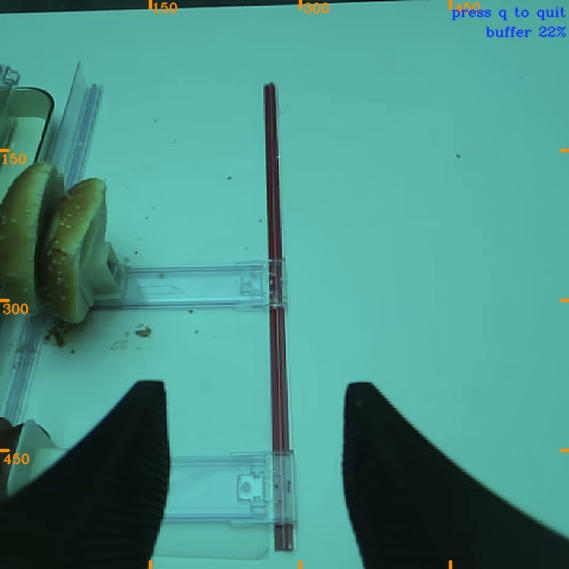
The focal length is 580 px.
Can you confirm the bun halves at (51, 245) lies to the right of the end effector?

no

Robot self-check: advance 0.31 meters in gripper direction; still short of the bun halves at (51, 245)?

no

